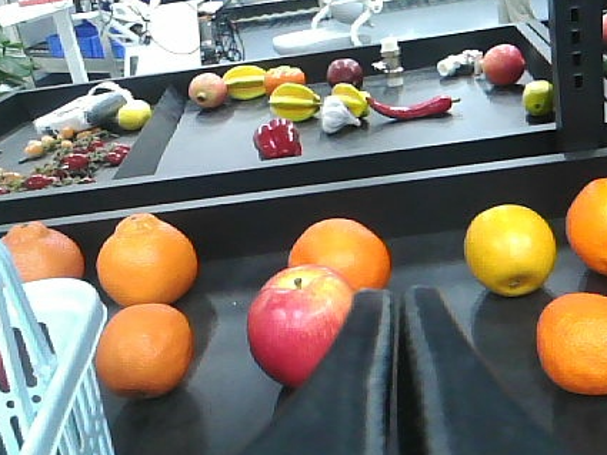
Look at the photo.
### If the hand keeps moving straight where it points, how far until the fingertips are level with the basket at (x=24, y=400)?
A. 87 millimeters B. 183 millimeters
B. 183 millimeters

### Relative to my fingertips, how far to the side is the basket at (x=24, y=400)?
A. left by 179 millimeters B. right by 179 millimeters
A. left by 179 millimeters

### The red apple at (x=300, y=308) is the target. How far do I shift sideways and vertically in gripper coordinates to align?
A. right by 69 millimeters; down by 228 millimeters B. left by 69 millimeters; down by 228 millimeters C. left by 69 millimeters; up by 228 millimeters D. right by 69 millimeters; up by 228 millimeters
B. left by 69 millimeters; down by 228 millimeters

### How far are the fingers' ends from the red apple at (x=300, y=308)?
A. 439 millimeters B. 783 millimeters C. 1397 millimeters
A. 439 millimeters

